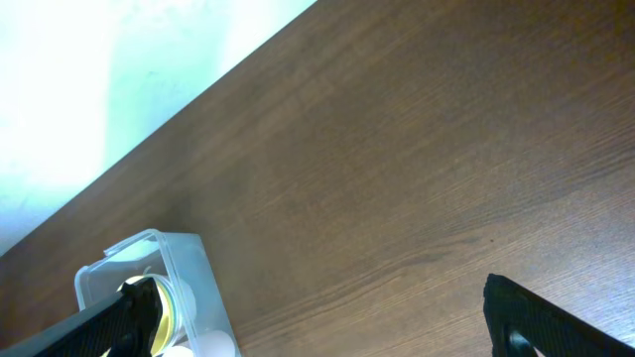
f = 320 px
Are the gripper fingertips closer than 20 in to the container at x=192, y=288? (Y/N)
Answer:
Y
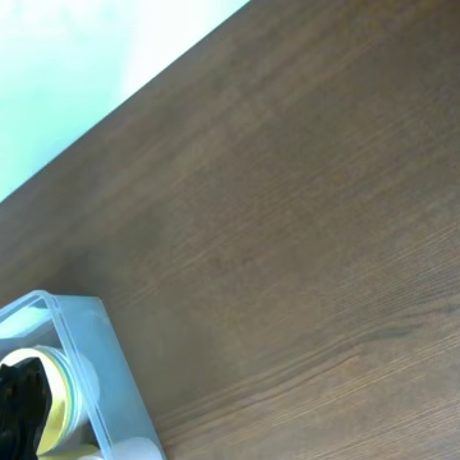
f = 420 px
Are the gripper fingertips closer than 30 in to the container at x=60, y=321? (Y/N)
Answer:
Y
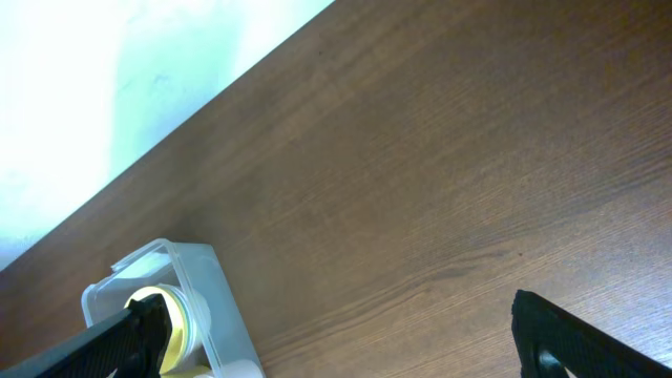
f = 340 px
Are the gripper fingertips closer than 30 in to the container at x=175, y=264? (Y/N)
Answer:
Y
